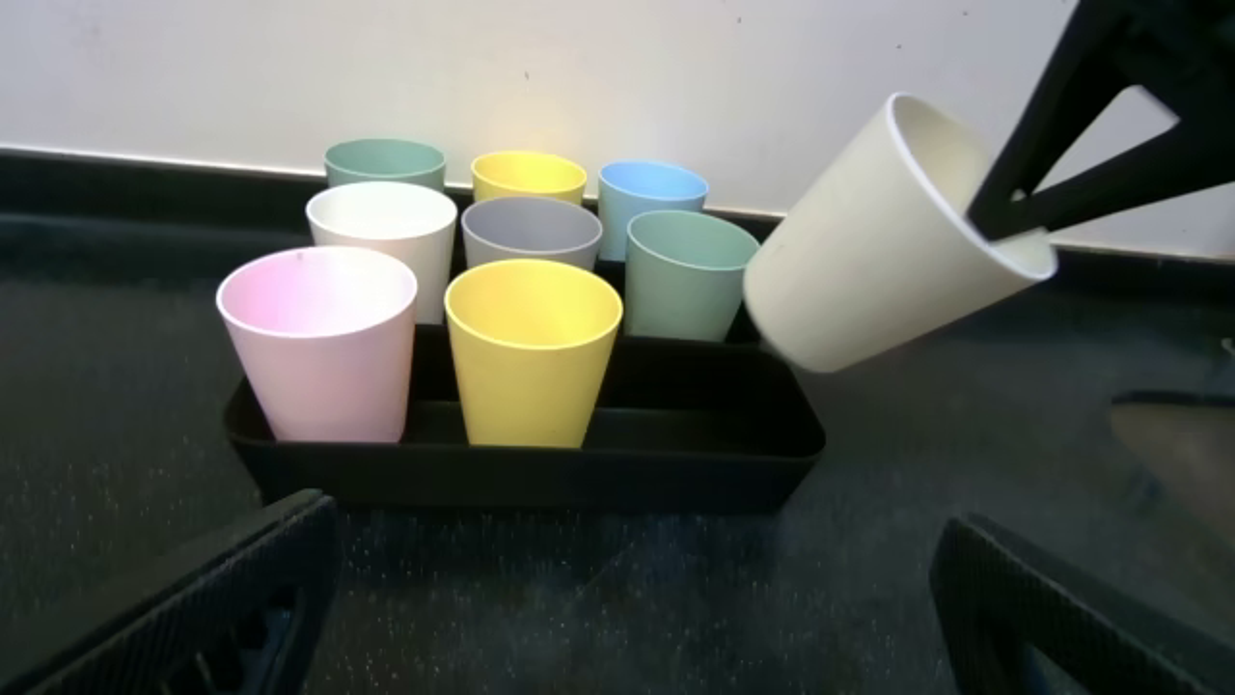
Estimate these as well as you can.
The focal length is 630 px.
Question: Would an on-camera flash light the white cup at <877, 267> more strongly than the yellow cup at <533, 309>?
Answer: Yes.

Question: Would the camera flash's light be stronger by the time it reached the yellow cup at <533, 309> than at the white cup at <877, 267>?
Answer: No.

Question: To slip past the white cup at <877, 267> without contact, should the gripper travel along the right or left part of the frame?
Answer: Left.

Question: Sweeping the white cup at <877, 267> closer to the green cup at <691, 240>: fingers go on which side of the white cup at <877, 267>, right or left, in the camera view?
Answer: Right.

